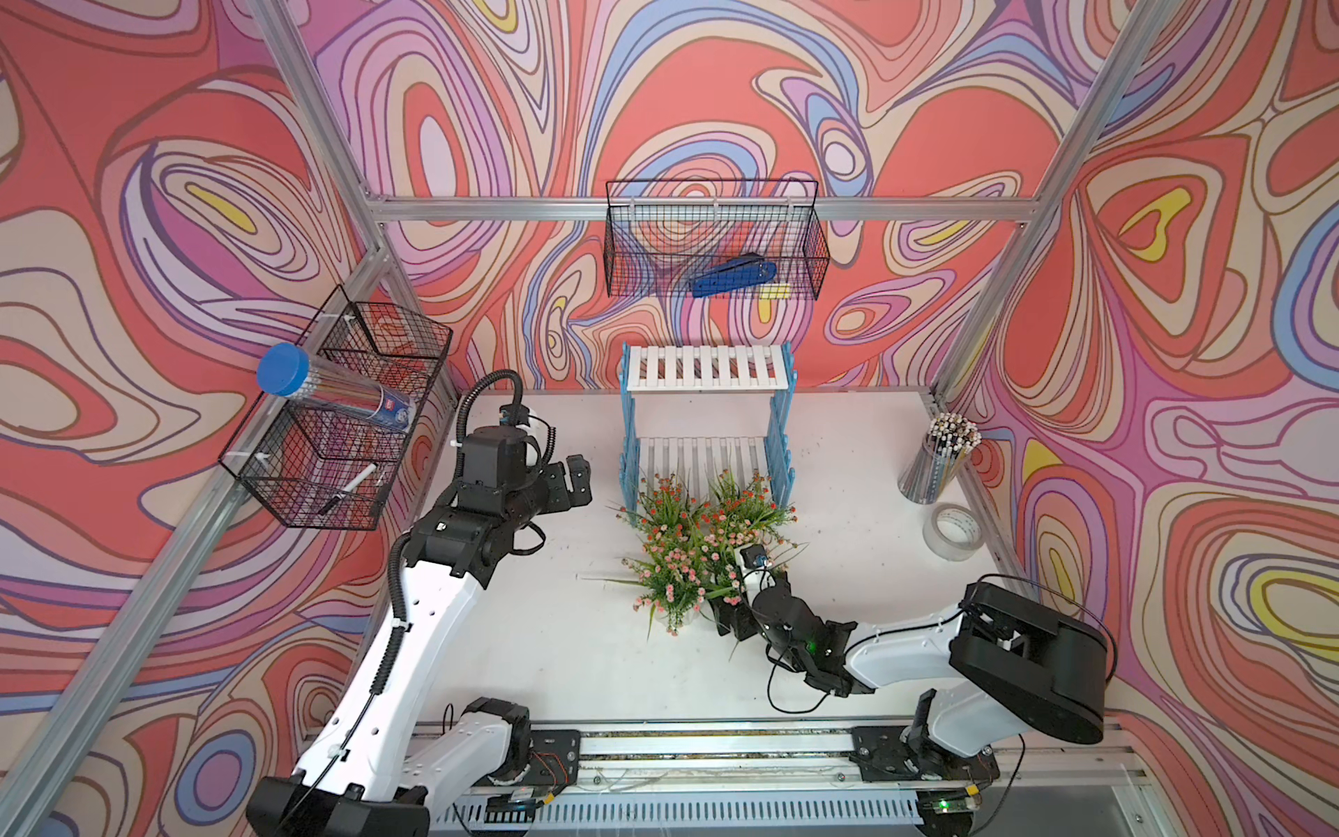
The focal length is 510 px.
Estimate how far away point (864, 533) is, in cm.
98.7
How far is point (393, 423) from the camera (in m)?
0.787
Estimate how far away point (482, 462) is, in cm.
52.6
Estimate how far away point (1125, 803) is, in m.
0.716
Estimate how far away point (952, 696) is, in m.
0.619
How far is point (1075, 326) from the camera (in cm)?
85.1
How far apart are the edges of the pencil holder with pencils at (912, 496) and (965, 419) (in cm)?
18.6
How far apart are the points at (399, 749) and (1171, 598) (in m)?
0.923
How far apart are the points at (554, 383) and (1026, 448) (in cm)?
100.5
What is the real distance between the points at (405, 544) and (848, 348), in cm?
100.8
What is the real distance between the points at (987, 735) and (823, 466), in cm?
61.4
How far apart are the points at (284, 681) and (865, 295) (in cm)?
121.4
